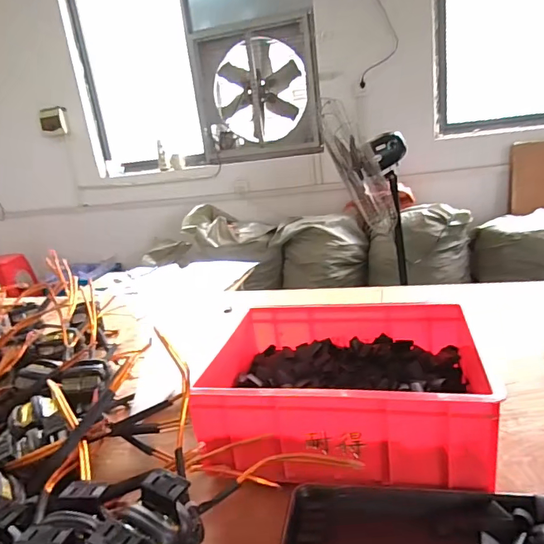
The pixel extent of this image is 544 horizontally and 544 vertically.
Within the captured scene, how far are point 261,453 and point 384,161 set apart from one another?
5.098ft

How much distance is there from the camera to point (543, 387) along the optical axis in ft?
2.51

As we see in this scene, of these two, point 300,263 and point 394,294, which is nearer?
point 394,294

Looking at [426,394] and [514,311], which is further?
[514,311]

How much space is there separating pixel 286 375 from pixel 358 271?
184.2 centimetres

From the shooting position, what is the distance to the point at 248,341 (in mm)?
824

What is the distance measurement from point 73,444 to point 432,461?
0.48 m

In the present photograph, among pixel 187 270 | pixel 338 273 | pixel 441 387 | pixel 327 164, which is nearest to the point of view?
pixel 441 387

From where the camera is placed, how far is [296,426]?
583 millimetres

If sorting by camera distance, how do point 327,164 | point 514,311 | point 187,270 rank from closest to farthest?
1. point 514,311
2. point 187,270
3. point 327,164

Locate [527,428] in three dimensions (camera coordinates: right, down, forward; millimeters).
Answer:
(380, 233, 663)

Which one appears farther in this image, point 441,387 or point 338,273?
point 338,273

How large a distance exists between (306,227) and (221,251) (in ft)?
1.73

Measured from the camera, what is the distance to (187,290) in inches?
63.53

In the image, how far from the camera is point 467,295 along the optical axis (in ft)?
3.88

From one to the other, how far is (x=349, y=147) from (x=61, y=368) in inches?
60.05

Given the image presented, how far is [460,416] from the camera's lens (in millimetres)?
522

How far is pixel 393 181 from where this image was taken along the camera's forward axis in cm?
194.6

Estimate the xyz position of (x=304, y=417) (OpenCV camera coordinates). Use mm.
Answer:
(42, 189, 580)

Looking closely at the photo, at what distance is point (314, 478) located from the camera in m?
0.60

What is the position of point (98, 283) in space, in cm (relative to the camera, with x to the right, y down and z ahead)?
(-65.0, 4.3, 167.5)

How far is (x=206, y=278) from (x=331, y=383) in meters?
1.06

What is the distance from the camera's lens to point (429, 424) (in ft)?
1.78
